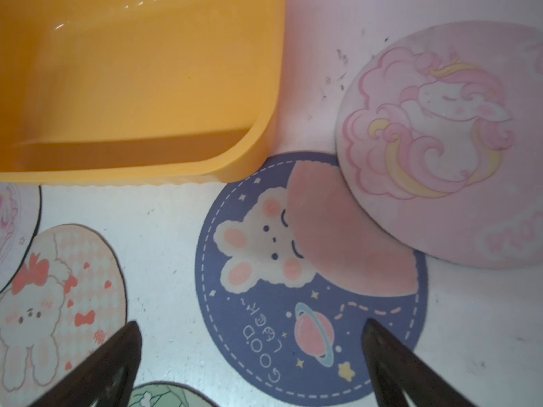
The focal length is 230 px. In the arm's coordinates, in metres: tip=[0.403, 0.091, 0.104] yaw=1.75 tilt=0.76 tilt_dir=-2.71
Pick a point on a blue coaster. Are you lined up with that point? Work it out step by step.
Blue coaster: pixel (312, 299)
Going straight down, the gripper lands at: (283, 304)
Error right in the image ≈ 0.023 m
Error up in the image ≈ 0.004 m
Image right, in the arm's axes = (cos(yaw), sin(yaw)) = (cos(1.75), sin(1.75)) = (-0.178, 0.984)
Image up, in the arm's axes = (-sin(yaw), cos(yaw)) = (-0.984, -0.178)
Move = error right × image right + error up × image up = 0.023 × (-0.178, 0.984) + 0.004 × (-0.984, -0.178) = (-0.008, 0.022) m
Target = tip + move = (0.403, 0.091) + (-0.008, 0.022) = (0.395, 0.113) m
Distance to move = √((-0.008)² + 0.022²) = 0.023 m
Lined up (within 0.02 m)? 0.023 ≥ 0.02, so no
